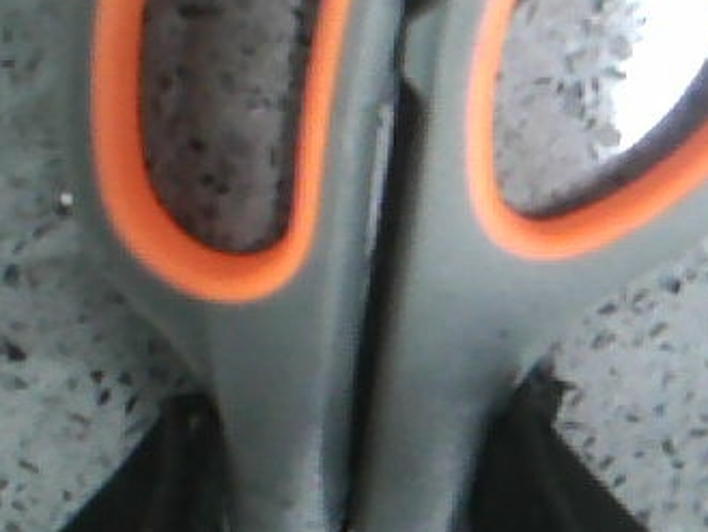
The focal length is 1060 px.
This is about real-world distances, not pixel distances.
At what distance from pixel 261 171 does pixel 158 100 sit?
1.4 centimetres

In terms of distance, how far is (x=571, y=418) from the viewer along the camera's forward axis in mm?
127

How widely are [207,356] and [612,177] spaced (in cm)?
4.9

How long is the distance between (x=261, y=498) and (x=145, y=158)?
0.040 meters

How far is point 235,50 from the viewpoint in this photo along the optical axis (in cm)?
11.7

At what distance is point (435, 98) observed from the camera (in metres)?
0.105

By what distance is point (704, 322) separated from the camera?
0.405ft

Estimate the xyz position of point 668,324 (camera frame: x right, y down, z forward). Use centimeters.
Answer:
(3.6, 0.7, 12.4)

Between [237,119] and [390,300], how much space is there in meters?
0.028

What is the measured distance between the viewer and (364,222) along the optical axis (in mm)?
110

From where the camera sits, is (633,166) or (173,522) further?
(633,166)

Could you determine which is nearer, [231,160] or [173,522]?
[173,522]

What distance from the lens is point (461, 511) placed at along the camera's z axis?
0.398 ft

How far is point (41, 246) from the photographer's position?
0.125m

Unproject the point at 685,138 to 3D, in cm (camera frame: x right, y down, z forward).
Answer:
(3.7, -1.4, 11.6)

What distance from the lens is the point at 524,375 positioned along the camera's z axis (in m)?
0.117

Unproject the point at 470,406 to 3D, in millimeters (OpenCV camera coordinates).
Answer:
(12, 15, 115)

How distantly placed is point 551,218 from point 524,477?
30 mm

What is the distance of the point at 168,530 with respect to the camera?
96 millimetres
